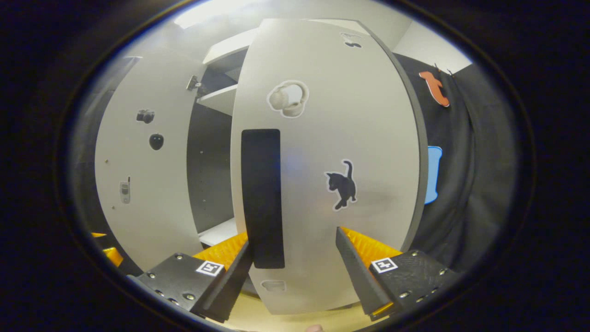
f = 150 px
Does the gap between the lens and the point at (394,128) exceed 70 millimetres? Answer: yes
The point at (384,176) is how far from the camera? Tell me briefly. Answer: Around 155 millimetres.
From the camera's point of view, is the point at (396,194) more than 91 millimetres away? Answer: yes
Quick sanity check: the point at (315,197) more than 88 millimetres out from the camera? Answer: yes
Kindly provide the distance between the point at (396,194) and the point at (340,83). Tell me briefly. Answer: Around 175 millimetres, point to point.
